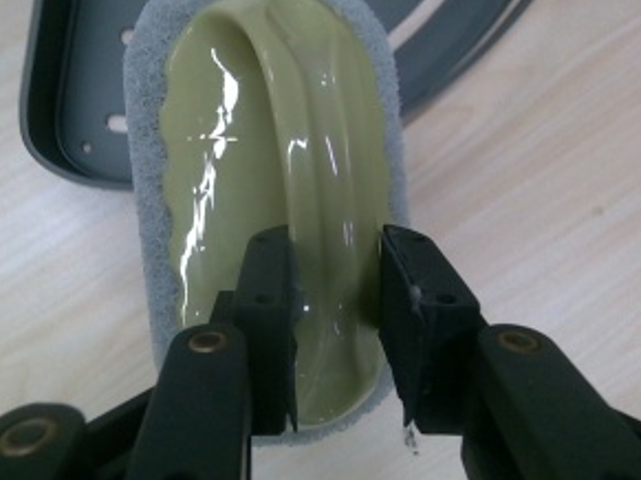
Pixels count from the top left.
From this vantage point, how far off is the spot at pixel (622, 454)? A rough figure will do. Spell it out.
five centimetres
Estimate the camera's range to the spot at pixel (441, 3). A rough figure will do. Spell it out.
twenty-five centimetres
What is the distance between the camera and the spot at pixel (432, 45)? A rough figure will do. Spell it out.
twenty-five centimetres
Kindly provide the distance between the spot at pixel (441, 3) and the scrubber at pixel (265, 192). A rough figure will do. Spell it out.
eighteen centimetres
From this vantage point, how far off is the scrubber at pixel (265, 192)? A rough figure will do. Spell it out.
thirteen centimetres
